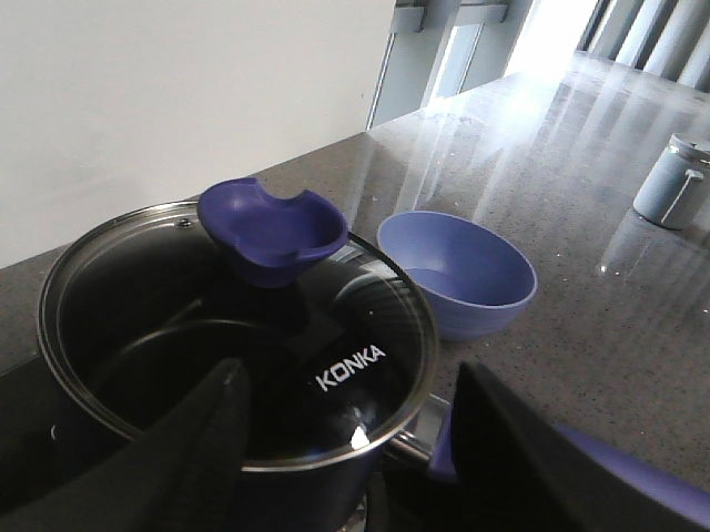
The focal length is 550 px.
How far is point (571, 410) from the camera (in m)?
0.453
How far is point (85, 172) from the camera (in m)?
0.457
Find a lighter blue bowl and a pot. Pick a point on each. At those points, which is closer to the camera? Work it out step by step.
Lighter blue bowl: at (477, 282), depth ≈ 54.7 cm
Pot: at (318, 374), depth ≈ 20.9 cm
Compare the depths: 20.9 < 54.7
Closer to the camera: pot
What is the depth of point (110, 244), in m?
0.263
